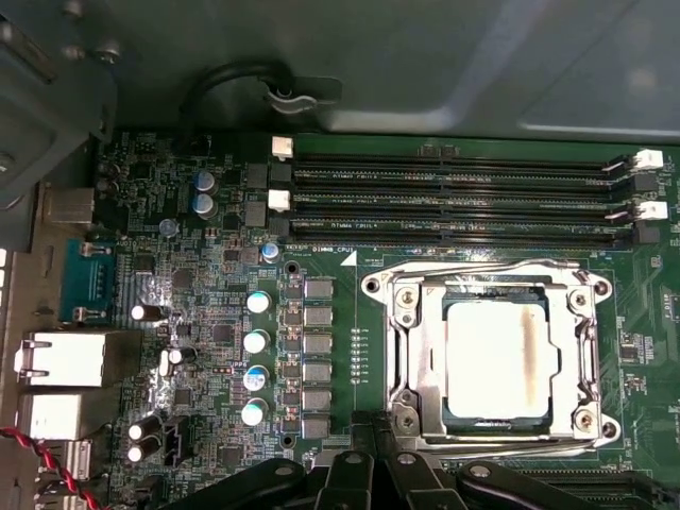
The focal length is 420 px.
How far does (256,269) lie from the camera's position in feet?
0.550

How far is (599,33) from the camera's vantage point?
0.115 metres

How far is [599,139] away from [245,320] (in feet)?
0.548

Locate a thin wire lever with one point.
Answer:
[489,266]

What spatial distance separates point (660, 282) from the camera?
17.4 cm

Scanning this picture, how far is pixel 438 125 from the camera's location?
0.173 metres

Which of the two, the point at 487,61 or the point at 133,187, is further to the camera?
the point at 133,187

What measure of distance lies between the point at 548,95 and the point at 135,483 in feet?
0.679

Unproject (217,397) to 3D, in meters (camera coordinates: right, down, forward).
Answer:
(-0.047, 0.053, 0.161)

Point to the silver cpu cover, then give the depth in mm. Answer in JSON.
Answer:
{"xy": [423, 361], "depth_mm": 160}

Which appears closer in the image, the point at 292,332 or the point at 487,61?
the point at 487,61

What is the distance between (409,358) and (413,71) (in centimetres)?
10.2

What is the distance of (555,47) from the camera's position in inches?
4.79

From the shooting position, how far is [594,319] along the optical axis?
0.541 ft

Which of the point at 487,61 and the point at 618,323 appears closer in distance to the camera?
the point at 487,61

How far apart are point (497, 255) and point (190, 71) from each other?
132 millimetres

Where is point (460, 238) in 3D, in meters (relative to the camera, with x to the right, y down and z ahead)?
(0.049, -0.009, 0.171)

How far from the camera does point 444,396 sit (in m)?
0.158

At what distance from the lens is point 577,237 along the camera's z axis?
172 millimetres
